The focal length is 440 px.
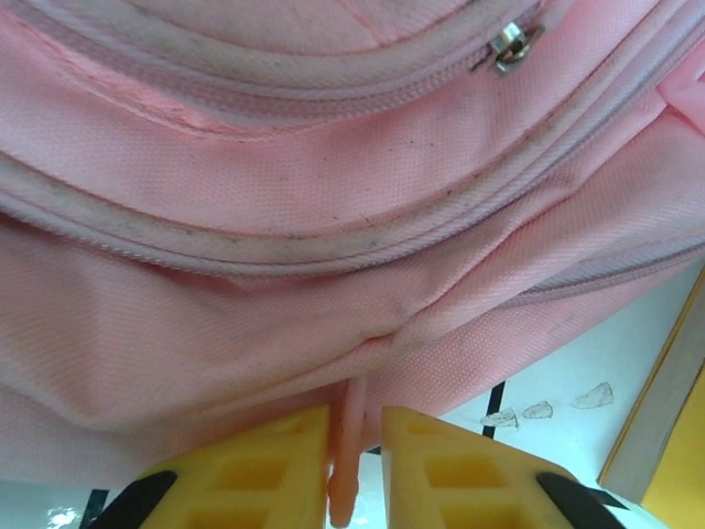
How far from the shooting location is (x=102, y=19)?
0.05 metres

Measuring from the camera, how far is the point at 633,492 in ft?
0.41

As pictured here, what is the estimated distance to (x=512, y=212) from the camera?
0.271ft

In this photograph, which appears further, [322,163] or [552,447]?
[552,447]

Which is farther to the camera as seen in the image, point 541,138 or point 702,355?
point 702,355

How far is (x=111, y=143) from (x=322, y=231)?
34mm

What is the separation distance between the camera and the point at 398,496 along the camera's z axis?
0.212 feet

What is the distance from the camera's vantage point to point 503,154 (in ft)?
0.27

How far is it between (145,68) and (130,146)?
1.1 centimetres

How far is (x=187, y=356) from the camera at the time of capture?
69mm

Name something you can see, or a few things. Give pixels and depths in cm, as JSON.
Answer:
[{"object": "student bag", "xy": [332, 165], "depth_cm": 7.4}]

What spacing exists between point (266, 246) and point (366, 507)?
0.283 feet

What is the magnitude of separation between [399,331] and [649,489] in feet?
0.33

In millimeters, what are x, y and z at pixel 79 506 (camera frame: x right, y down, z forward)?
(-65, 58, 104)

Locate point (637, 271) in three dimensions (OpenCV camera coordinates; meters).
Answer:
(0.066, 0.001, 0.099)

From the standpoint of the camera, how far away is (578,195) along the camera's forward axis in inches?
3.49

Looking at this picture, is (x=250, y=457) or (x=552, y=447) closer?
(x=250, y=457)

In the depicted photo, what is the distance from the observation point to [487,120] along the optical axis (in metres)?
0.08
